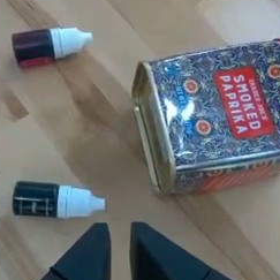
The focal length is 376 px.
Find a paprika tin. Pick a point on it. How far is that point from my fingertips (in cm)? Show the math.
Where the fingertips would meet: at (126, 245), depth ≈ 10.9 cm
Paprika tin: at (232, 112), depth ≈ 18.2 cm
Forward = object depth - fingertip depth = 18.2 - 10.9 = 7.3 cm
Right of the fingertips ≈ 5.9 cm
Down from the fingertips ≈ -5.2 cm
Total distance = sqrt(forward^2 + right^2 + down^2) = sqrt(7.3^2 + 5.9^2 + (-5.2)^2) = 10.7 cm
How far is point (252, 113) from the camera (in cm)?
18.3
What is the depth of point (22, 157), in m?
0.221
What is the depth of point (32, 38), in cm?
22.4
